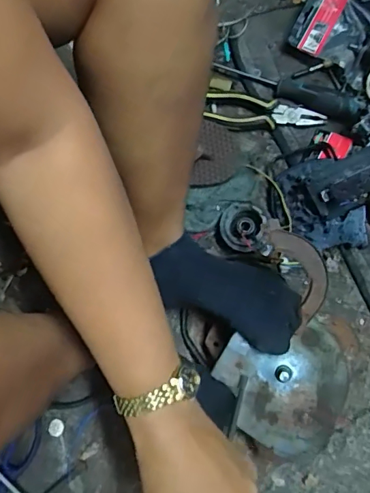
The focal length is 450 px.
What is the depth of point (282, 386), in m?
0.456
